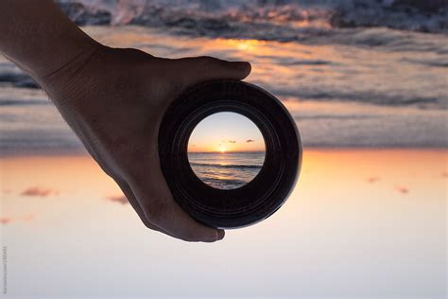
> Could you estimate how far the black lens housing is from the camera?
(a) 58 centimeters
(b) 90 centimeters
a
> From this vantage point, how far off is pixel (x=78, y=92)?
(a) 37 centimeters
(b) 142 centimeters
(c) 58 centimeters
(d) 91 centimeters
c
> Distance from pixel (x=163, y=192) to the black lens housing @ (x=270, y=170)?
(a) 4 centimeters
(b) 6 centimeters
b
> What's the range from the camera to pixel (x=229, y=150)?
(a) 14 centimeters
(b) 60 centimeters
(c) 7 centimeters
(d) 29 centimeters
b
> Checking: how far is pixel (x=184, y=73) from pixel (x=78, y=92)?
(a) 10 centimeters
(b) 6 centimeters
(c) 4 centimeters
b
